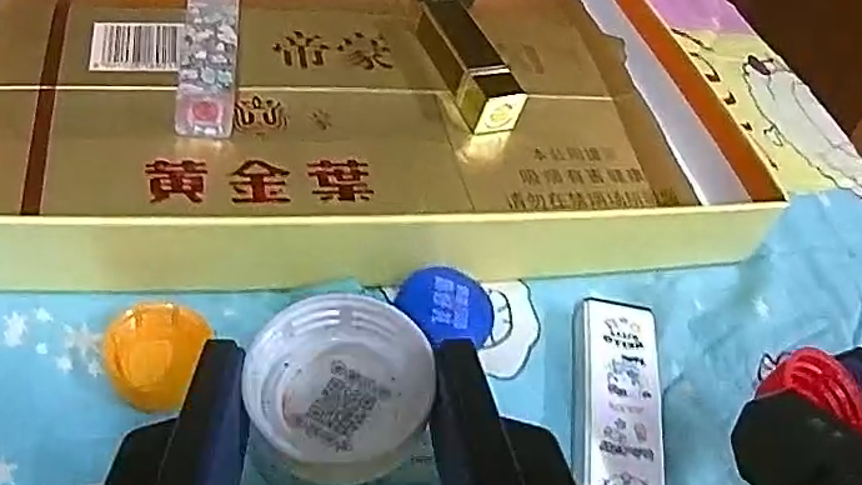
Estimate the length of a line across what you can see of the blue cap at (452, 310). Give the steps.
Real size ≈ 3.0 cm
Edges: (415, 271), (485, 345)
Size in the image = √((485 − 415)² + (345 − 271)²) = 102 px
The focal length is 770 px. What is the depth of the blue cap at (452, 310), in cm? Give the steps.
Depth = focal length × real size ÷ size in the image = 770 × 3.0 ÷ 102 = 22.6 cm
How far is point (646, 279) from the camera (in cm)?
25.6
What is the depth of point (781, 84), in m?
0.38
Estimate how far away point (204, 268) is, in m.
0.21
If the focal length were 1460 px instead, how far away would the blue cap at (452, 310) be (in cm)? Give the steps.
Depth = focal length × real size ÷ size in the image = 1460 × 3.0 ÷ 102 = 42.9 cm
